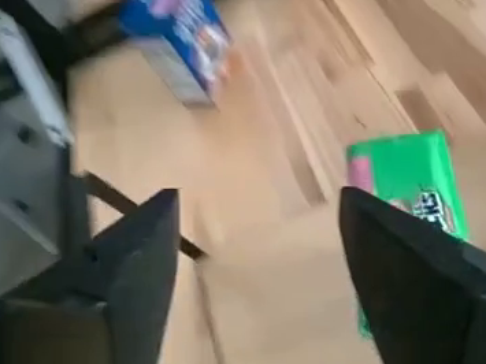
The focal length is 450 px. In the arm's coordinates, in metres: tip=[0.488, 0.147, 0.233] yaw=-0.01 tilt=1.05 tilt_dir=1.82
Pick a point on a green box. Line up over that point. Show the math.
Green box: at (405, 186)
Going straight down, the gripper lands at: (388, 358)
Offset right in the picture ≈ 0.034 m
Offset up in the picture ≈ 0.030 m
Picture right, in the arm's axes = (cos(yaw), sin(yaw)) = (cos(-0.01), sin(-0.01)) = (1.000, -0.010)
Picture up, in the arm's axes = (-sin(yaw), cos(yaw)) = (0.010, 1.000)
Move = offset right × picture right + offset up × picture up = 0.034 × (1.000, -0.010) + 0.030 × (0.010, 1.000) = (0.034, 0.030) m
Target = tip + move = (0.488, 0.147) + (0.034, 0.030) = (0.522, 0.177) m
Length of the move = √(0.034² + 0.030²) = 0.045 m
Lined up to begin with (within 0.02 m)? 0.045 ≥ 0.02, so no
